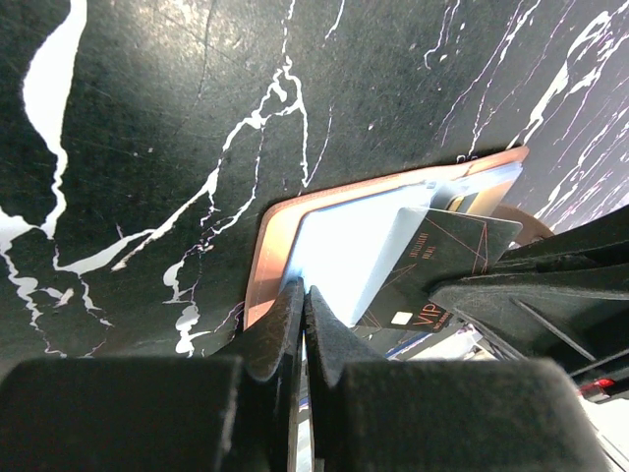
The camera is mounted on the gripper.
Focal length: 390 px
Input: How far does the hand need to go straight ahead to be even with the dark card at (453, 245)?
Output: 0.027m ahead.
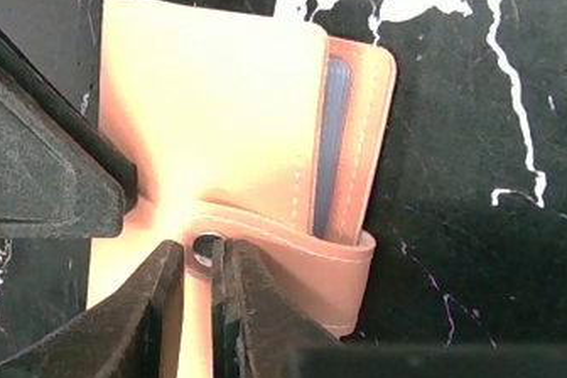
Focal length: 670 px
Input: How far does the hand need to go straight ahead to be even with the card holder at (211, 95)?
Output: 0.031m ahead.
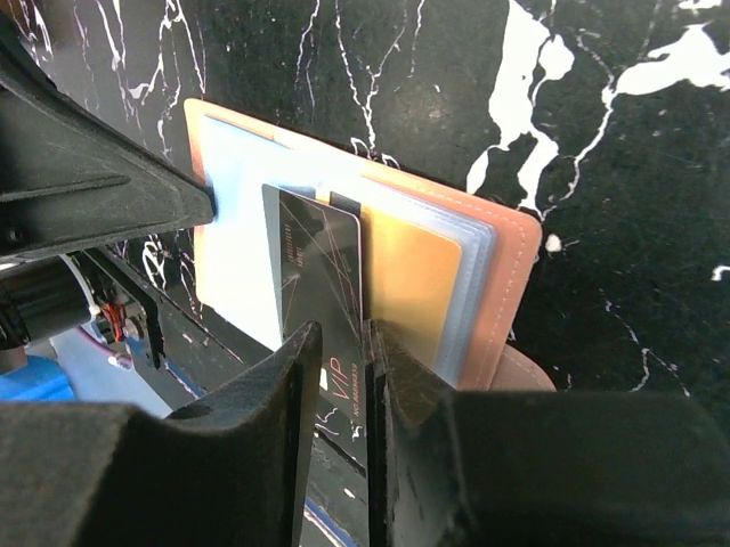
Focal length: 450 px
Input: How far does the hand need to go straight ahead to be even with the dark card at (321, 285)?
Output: 0.021m ahead.
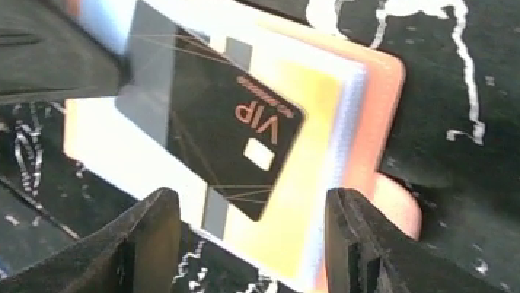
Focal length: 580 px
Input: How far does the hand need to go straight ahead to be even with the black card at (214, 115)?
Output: 0.062m ahead.
